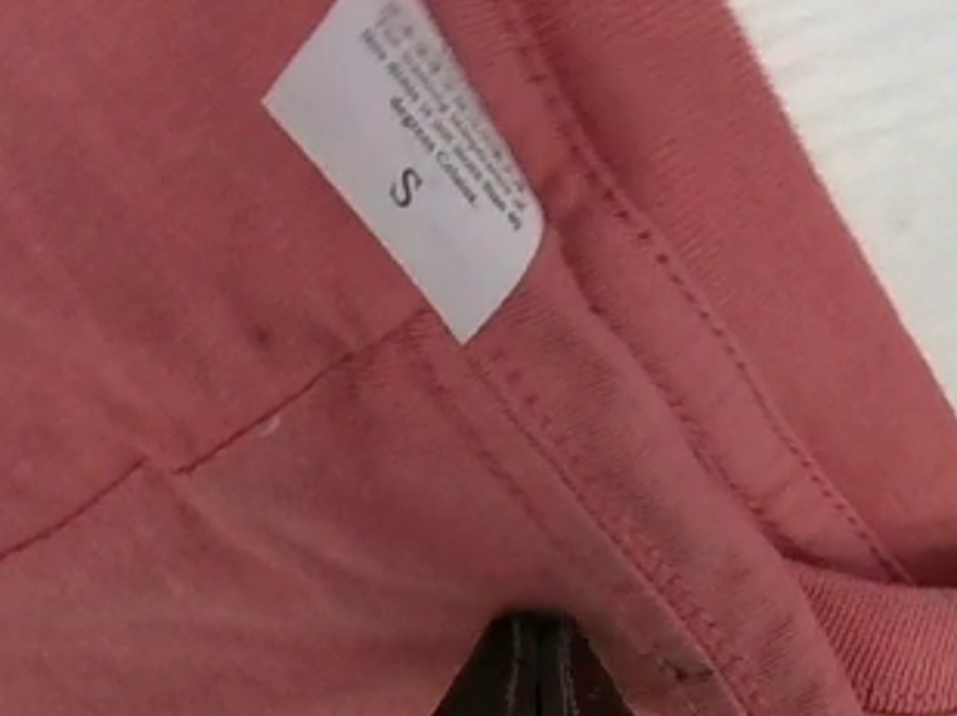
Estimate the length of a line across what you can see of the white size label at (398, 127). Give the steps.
Physical size ≈ 1.6 cm
Edge pixels: (323, 170), (468, 87)
Size in pixels = √((468 - 323)² + (170 - 87)²) = 167 px
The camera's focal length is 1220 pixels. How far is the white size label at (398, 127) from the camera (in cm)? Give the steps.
Depth = focal length · physical size / size in pixels = 1220 · 1.6 / 167 = 11.7 cm
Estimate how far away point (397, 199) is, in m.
0.116
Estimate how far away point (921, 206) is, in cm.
13.3
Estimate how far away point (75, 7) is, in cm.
10.5
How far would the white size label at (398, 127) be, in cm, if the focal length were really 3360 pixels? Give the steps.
Depth = focal length · physical size / size in pixels = 3360 · 1.6 / 167 = 32.2 cm
